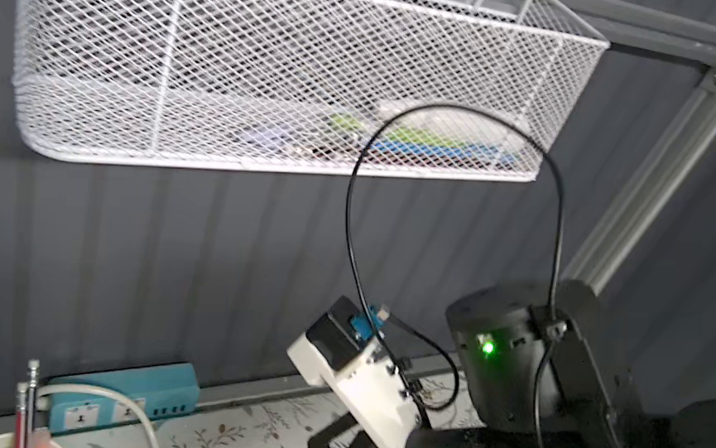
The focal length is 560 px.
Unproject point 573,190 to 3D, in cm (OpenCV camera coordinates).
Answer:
(25.5, -3.9, 78.2)

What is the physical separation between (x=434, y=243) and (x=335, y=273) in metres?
0.131

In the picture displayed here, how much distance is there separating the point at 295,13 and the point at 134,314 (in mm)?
344

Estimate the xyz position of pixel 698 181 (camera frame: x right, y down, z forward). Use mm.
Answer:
(401, -48, 807)

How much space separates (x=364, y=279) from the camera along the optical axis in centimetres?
67.8

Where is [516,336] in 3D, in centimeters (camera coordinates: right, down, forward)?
(7.4, 5.3, 30.4)

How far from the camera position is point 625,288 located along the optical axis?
875 millimetres

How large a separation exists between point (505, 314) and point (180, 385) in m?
0.391

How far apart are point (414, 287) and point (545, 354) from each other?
0.438 metres

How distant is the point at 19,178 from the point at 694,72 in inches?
29.36

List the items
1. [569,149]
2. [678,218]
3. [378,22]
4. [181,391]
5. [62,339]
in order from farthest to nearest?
[678,218]
[569,149]
[181,391]
[62,339]
[378,22]

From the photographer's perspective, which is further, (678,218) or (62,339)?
(678,218)

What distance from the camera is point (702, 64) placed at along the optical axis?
0.758 metres

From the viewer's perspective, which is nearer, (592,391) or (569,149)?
(592,391)

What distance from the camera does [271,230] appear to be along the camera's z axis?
55.6cm

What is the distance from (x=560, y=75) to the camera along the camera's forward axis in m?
0.431

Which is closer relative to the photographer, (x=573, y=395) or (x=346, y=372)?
(x=573, y=395)

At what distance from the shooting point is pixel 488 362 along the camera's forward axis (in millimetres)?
311

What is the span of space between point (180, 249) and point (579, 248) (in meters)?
0.596

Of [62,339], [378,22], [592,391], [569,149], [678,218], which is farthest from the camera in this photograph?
[678,218]

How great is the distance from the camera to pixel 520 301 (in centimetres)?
31.5

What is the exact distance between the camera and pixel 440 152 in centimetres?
42.6

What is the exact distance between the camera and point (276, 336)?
25.85 inches
